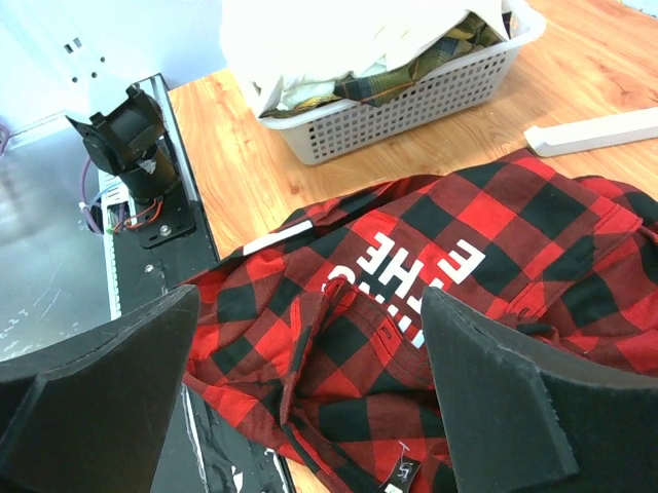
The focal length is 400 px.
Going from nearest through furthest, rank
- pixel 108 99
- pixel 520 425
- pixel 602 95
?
pixel 520 425
pixel 108 99
pixel 602 95

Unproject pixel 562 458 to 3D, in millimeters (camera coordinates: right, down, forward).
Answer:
(39, 35, 65)

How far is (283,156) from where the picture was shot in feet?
1.80

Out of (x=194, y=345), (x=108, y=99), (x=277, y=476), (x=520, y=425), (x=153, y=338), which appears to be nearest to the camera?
(x=520, y=425)

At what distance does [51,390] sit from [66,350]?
1.7 cm

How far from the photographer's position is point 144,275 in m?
0.47

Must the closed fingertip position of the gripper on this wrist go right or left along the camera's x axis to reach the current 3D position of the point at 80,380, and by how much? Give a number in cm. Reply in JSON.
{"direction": "left", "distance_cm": 4.2}

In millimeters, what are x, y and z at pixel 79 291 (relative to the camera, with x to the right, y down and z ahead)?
(-293, 56, 472)

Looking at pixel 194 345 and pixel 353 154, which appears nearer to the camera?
pixel 194 345

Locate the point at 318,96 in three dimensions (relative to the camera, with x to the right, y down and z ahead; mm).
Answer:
(-8, -158, 426)

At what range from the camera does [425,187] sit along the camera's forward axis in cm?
38.5

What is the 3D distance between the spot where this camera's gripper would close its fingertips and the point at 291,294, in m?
0.24

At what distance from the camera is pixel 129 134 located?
1.414 ft

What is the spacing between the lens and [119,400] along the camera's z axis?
0.09m

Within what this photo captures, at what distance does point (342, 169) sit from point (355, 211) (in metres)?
0.13

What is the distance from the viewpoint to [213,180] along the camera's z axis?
546 mm

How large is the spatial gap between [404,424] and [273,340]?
13.8 centimetres

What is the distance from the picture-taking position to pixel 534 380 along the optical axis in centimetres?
7.1

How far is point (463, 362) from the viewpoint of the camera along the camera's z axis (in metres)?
0.11

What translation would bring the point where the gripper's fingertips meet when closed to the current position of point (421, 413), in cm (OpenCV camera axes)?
(7.7, 10.6, 14.5)

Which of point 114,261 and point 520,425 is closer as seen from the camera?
point 520,425

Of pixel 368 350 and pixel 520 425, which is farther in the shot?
pixel 368 350

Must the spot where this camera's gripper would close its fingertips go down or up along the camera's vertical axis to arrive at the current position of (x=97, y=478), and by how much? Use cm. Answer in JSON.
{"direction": "down", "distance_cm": 3.1}

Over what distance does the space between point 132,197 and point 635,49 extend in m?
0.72

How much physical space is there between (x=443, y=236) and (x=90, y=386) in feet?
1.03

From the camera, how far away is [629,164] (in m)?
0.44

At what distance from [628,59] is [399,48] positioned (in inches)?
15.09
